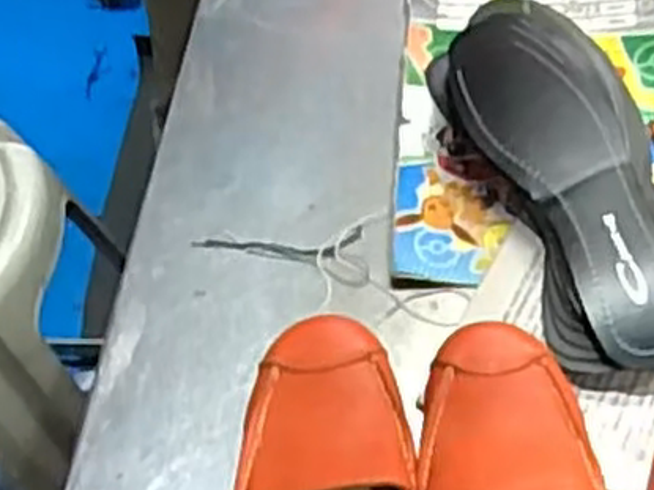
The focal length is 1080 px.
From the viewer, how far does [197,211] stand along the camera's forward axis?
684 mm

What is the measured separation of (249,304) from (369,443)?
0.144 m

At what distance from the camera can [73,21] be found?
1.921 meters

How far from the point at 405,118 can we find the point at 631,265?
19.1 centimetres

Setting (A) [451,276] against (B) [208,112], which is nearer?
(A) [451,276]

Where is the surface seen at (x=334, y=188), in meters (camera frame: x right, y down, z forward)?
(0.005, -0.036, 0.676)

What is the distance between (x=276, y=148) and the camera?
70.4cm

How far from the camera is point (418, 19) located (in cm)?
74.7

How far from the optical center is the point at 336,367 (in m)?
0.552

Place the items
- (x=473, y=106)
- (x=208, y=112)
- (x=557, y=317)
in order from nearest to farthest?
1. (x=557, y=317)
2. (x=473, y=106)
3. (x=208, y=112)

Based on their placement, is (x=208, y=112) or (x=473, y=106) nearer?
(x=473, y=106)

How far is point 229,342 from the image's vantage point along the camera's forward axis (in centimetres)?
63.0

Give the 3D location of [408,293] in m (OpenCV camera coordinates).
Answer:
(0.048, 0.028, 0.627)

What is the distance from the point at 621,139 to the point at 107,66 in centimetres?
139.4

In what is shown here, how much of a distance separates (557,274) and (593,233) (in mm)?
31

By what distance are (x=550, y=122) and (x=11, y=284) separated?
50.1 cm

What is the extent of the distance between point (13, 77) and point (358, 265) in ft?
4.592

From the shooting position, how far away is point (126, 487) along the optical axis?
1.932 feet

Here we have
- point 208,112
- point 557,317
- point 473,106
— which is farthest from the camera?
point 208,112

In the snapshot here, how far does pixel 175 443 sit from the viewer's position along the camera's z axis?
1.961ft

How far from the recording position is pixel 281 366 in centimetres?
55.6

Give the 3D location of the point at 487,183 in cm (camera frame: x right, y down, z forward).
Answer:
(10.0, -3.8, 66.5)
